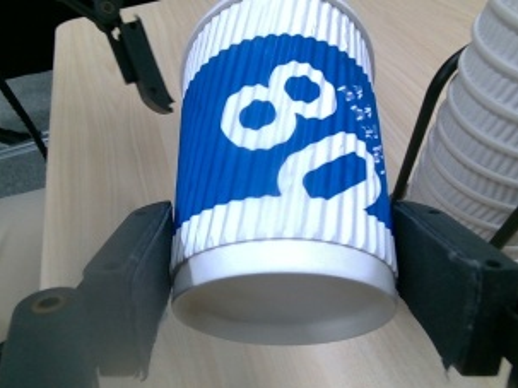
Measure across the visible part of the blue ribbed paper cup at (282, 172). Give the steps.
Real size ≈ 4.8 cm
Edges: (178, 172), (383, 172)
Apparent size = 383 - 178 = 205 px
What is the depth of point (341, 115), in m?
0.08
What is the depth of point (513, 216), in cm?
15.8
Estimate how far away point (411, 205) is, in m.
0.09
